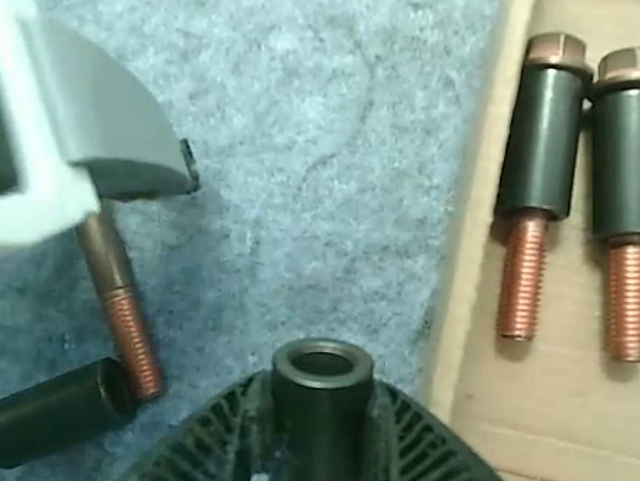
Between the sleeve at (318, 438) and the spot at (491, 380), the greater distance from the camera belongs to the spot at (491, 380).
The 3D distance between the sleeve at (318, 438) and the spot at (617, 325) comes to 8.4 cm.
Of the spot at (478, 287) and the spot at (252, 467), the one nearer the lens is the spot at (252, 467).
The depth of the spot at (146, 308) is 17.7 cm.
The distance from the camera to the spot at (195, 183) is 17.7 cm.
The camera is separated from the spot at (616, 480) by 15.5 cm.
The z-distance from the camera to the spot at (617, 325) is 15.3 cm.
